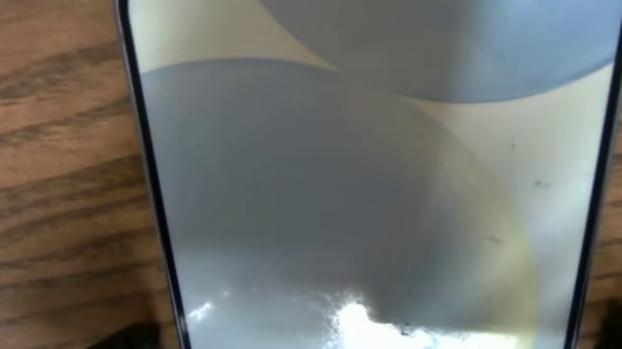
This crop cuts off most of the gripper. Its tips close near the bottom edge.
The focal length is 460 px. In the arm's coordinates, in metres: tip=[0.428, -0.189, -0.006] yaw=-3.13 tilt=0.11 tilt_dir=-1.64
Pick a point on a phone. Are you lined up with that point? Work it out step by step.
Phone: pixel (376, 80)
Spot straight below the gripper: (362, 346)
Gap right in the picture ~ 0.003 m
Gap up in the picture ~ 0.054 m
Picture right, in the arm's axes = (cos(yaw), sin(yaw)) = (cos(-3.13), sin(-3.13)) = (-1.000, -0.012)
Picture up, in the arm's axes = (-sin(yaw), cos(yaw)) = (0.012, -1.000)
Move = gap right * picture right + gap up * picture up = 0.003 * (-1.000, -0.012) + 0.054 * (0.012, -1.000) = (-0.002, -0.054) m
Goal = tip + move = (0.428, -0.189) + (-0.002, -0.054) = (0.426, -0.243) m
Length of the move = sqrt((-0.002)**2 + (-0.054)**2) = 0.054 m
Lined up (within 0.02 m)? 0.054 >= 0.02, so no
